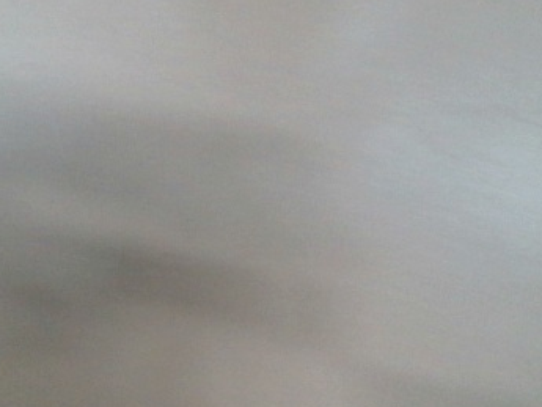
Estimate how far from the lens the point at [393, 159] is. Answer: roughly 29.0 cm
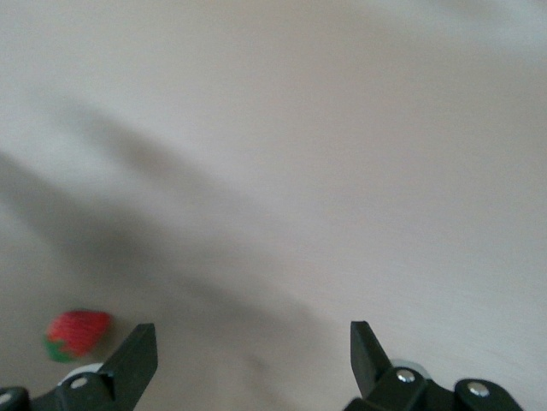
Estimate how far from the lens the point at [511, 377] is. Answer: roughly 19.8 cm
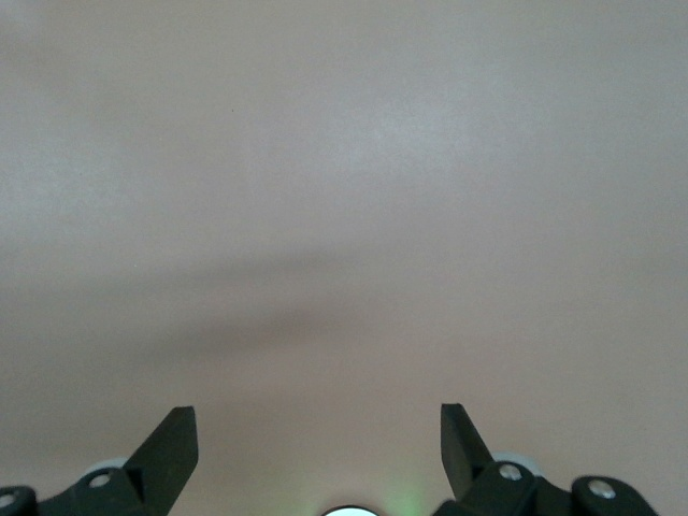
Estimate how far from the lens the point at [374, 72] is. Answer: roughly 59.3 cm
